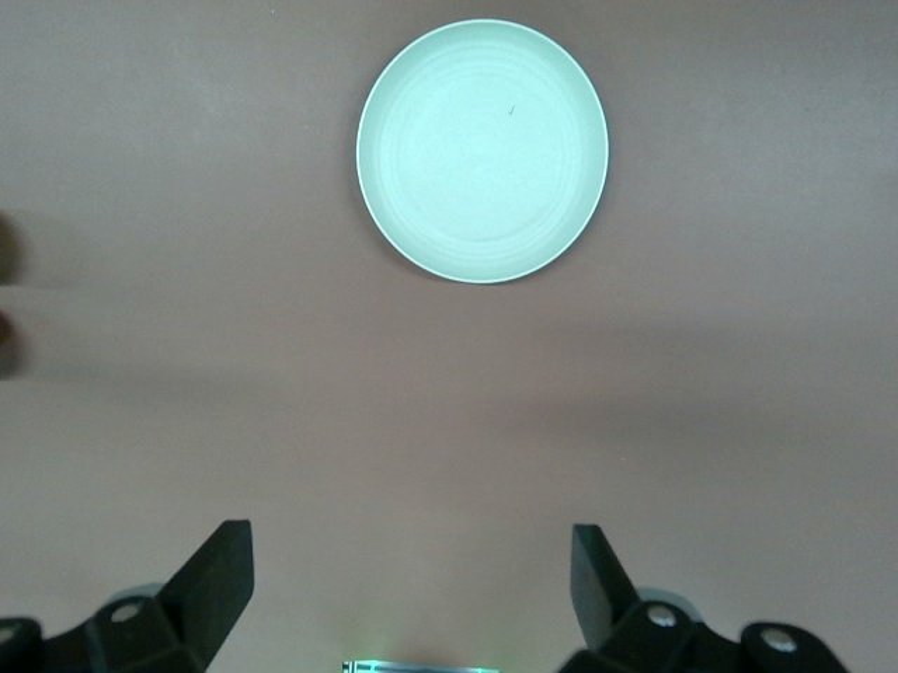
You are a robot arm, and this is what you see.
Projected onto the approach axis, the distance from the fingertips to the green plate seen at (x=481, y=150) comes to 14 inches.
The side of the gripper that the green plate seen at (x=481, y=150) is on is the right.
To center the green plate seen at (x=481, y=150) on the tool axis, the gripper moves 2 inches right and 8 inches up.
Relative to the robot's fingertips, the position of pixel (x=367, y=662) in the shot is lower.
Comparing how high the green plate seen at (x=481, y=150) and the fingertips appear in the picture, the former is higher.
